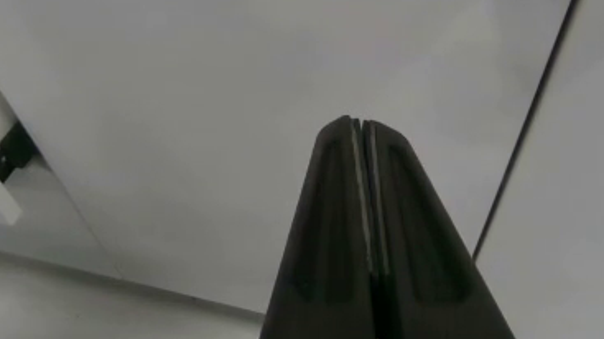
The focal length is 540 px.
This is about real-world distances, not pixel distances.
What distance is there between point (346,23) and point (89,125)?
roughly 23.9 cm
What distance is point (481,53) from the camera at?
roughly 28.2 cm
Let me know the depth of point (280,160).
roughly 39.9 cm
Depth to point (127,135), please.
roughly 42.1 cm
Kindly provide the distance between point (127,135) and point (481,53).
roughly 27.3 cm
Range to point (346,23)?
roughly 28.7 cm
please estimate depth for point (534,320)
roughly 50.6 cm
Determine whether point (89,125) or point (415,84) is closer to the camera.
point (415,84)
